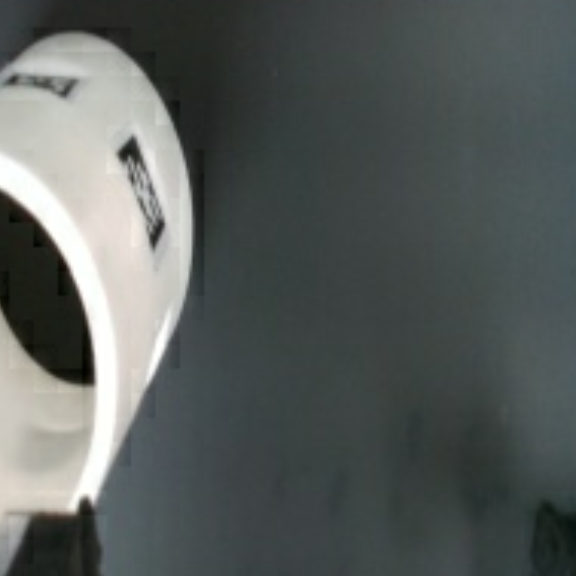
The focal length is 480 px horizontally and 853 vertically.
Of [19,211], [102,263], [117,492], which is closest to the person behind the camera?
[102,263]

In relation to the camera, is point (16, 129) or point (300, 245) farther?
point (300, 245)

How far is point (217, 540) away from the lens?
0.764 feet

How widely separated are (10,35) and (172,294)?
0.089 meters

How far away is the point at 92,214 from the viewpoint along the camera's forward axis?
0.118 meters

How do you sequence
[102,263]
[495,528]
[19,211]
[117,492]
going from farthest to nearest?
[495,528]
[117,492]
[19,211]
[102,263]

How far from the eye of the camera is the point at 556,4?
219 millimetres

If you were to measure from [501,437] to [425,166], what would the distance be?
0.092 m

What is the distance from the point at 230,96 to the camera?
0.203 meters

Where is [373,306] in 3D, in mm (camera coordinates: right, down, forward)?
(40, 5, 228)

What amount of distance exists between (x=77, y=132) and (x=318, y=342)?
0.125 meters

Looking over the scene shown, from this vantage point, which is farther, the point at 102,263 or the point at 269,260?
the point at 269,260

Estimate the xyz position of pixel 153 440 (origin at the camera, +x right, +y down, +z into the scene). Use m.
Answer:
(-0.062, 0.039, 0.220)

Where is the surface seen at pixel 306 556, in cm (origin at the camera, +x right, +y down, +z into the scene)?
(0.9, 7.6, 24.2)

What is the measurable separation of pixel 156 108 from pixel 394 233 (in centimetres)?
11.0

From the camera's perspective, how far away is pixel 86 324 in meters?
0.207

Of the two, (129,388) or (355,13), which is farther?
(355,13)

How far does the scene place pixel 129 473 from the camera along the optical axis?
0.725 feet

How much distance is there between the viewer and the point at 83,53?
0.559ft

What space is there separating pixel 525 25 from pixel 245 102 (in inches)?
5.02

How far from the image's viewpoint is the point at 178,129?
202 millimetres

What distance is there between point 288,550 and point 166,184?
12.4 cm

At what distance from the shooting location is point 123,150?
0.480 feet
